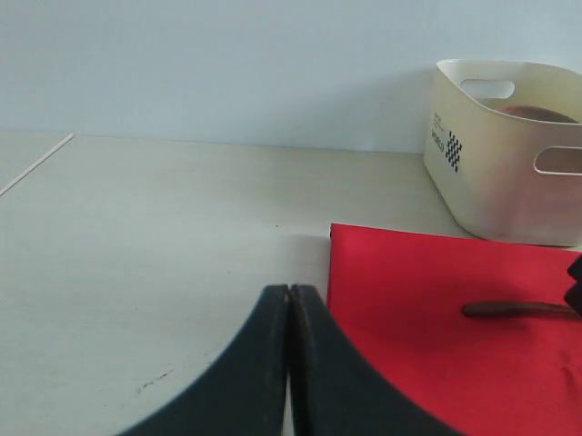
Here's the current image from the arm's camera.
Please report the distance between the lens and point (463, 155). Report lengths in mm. Around 490mm.
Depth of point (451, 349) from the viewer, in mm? It's about 350mm away.
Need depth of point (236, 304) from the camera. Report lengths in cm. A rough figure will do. 40cm or so.
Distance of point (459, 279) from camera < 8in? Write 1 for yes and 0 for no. 0
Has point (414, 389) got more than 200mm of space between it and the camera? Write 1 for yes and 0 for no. 1
